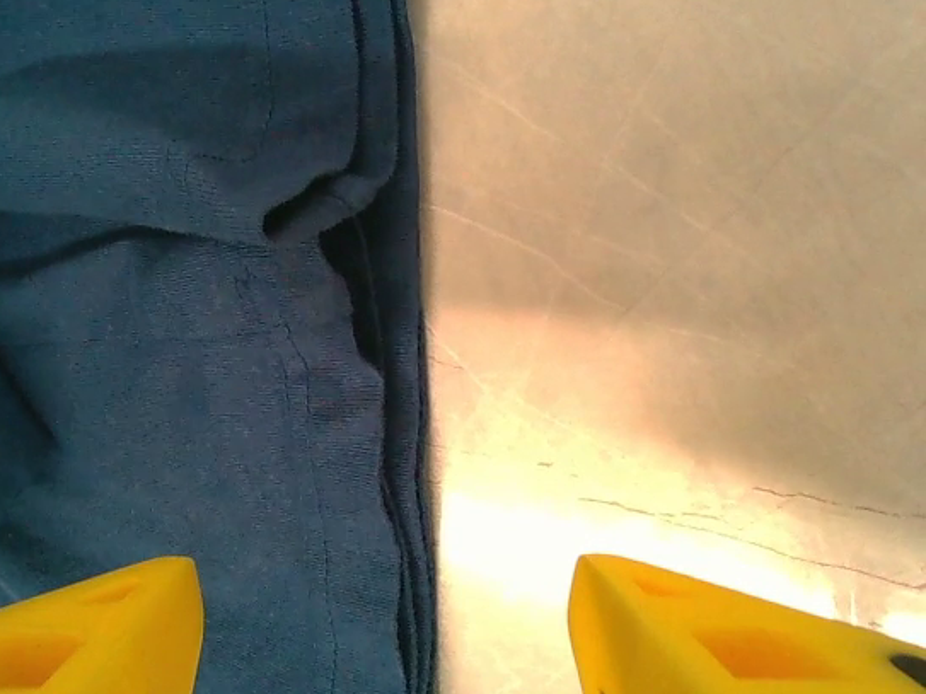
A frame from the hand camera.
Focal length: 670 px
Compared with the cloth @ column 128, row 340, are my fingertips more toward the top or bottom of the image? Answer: bottom
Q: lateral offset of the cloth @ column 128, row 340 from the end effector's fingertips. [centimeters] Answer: 6.2 cm to the left
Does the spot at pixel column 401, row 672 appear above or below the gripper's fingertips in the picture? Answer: below
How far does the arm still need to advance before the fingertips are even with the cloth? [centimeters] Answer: approximately 8.0 cm
